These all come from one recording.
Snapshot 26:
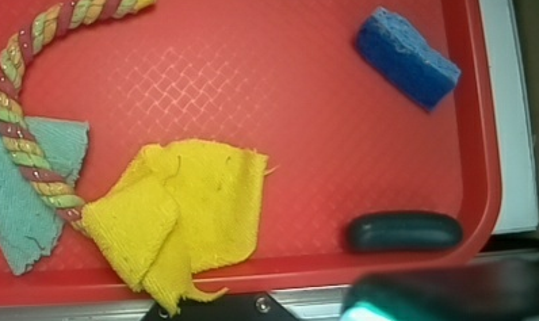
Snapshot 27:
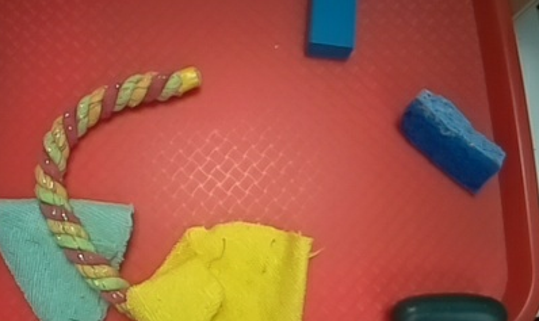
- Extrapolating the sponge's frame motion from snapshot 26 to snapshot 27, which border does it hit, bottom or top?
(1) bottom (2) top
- (1)
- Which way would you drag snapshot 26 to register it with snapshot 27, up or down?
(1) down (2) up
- (1)
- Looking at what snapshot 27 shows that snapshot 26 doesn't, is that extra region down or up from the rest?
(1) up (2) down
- (1)
